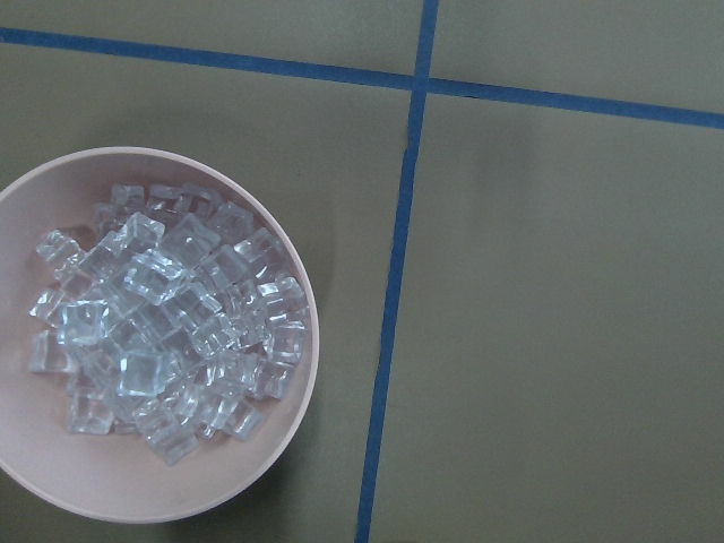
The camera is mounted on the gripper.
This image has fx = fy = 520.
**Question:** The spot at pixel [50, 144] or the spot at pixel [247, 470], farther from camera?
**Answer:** The spot at pixel [50, 144]

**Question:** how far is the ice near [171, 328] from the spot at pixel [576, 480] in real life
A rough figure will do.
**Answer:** 0.30m

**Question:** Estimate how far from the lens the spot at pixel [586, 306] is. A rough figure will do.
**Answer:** 0.37m

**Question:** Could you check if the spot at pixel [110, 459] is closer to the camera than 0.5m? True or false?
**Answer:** True

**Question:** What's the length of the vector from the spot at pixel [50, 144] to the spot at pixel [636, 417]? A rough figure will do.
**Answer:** 0.46m

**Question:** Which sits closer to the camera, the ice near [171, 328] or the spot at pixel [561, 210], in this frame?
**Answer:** The ice near [171, 328]

